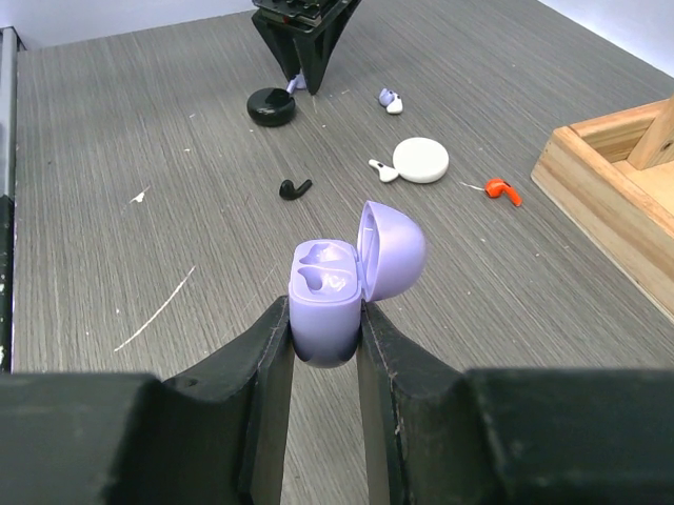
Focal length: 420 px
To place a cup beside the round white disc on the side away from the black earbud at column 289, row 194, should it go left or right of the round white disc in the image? right
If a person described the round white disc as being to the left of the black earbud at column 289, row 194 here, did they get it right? no
